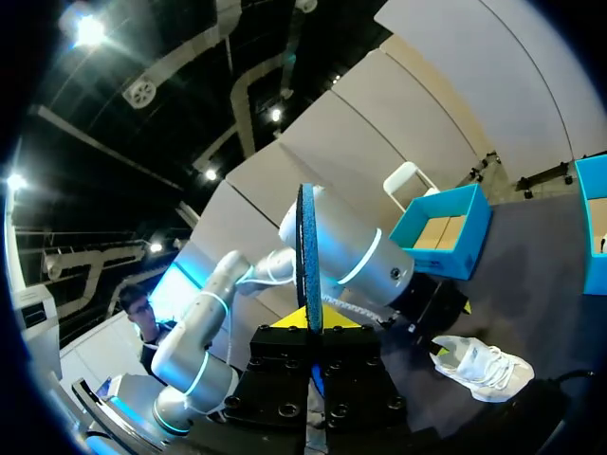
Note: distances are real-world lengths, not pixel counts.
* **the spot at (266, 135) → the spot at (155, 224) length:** 14 ft
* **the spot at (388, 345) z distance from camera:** 2 ft
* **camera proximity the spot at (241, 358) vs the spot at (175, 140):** the spot at (241, 358)
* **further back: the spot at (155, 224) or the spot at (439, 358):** the spot at (155, 224)
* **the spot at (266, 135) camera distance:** 17 ft
